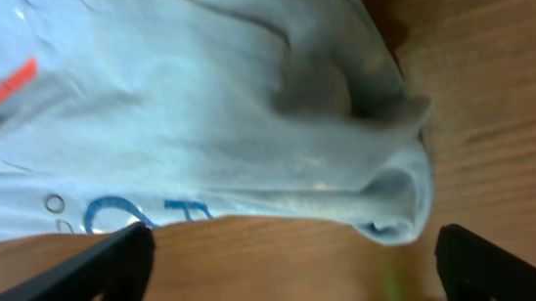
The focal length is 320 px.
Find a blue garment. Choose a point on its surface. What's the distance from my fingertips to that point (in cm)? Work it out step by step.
Where the fingertips would meet: pixel (293, 240), depth ≈ 9.5 cm
Blue garment: pixel (209, 52), depth ≈ 12.8 cm
Forward = object depth - fingertip depth = 12.8 - 9.5 = 3.3 cm
Right of the fingertips ≈ -3.4 cm
Down from the fingertips ≈ -6.4 cm
Distance = √(forward² + right² + down²) = √(3.3² + (-3.4)² + (-6.4)²) = 8.0 cm
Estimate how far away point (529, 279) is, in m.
0.061
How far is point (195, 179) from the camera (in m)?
0.166
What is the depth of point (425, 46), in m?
0.134
